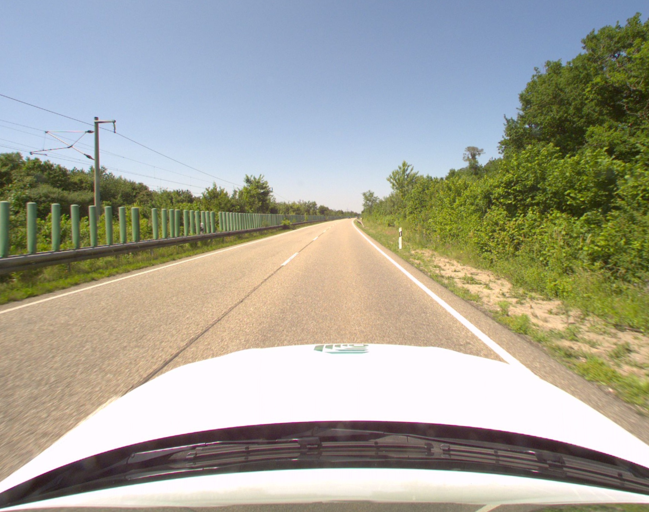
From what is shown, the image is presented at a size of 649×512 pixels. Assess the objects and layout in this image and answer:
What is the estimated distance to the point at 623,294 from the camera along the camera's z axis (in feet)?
18.9

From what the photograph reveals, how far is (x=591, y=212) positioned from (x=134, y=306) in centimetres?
989

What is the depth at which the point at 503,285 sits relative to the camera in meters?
7.99

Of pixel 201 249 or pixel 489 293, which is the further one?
pixel 201 249

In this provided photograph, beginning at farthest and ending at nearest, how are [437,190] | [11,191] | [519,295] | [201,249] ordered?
[437,190]
[201,249]
[11,191]
[519,295]

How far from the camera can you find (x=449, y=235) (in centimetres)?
1676

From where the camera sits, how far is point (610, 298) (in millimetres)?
5971

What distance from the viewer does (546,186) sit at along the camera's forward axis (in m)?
9.04

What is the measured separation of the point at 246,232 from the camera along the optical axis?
88.3 feet

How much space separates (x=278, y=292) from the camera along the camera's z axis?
7.02 m

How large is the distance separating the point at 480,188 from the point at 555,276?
7.73 meters

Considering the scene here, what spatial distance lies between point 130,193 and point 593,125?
225 ft

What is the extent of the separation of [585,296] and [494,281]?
241 cm

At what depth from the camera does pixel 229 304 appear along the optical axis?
6.01 m

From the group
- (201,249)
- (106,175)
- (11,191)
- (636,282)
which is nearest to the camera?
(636,282)

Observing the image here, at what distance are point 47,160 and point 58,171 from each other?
11.7ft

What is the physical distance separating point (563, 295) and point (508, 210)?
225 inches

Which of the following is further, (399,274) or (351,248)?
(351,248)

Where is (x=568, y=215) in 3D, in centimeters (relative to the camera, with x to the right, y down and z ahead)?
(657, -108, 875)

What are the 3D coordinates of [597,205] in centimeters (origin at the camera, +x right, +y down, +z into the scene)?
(656, -120, 776)

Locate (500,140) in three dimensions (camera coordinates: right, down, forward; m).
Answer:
(18.41, -11.87, 33.34)

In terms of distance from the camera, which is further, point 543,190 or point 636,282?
point 543,190

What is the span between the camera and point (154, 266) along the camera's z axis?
36.0ft
